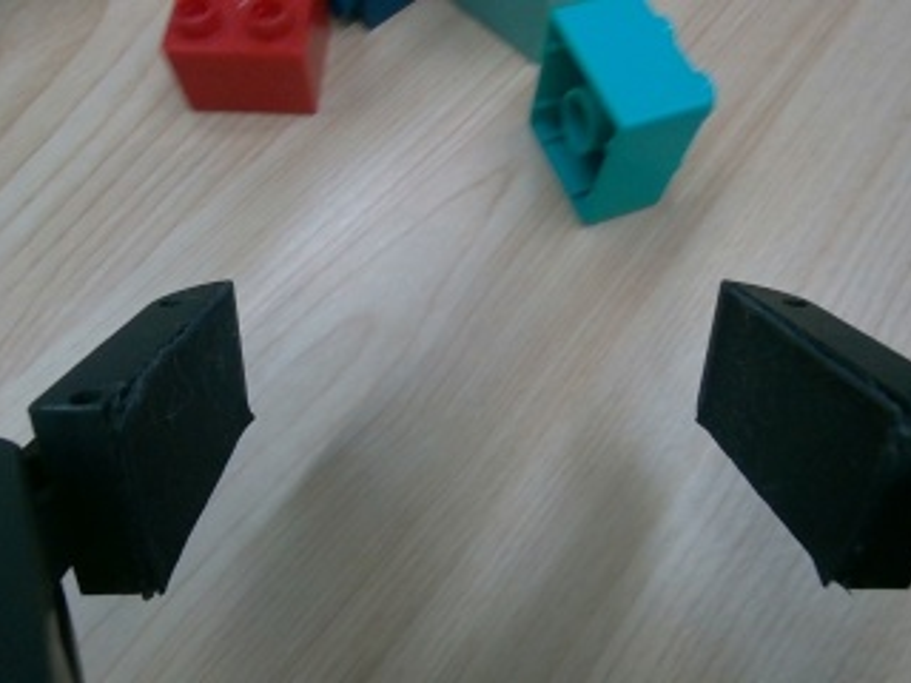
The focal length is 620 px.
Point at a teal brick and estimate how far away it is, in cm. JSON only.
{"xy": [616, 112], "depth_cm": 11.0}
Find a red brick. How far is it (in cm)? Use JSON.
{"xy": [246, 52], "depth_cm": 13.3}
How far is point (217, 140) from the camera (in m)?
0.147
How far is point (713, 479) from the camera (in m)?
0.116
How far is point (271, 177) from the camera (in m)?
0.143
